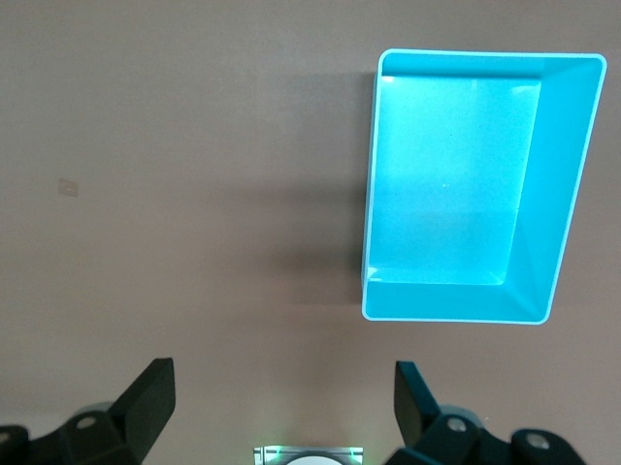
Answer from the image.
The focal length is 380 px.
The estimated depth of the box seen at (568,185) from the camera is 17.4 inches.
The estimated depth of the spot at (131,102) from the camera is 19.9 inches.
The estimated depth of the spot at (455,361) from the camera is 24.0 inches.
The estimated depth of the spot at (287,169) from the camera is 20.8 inches.
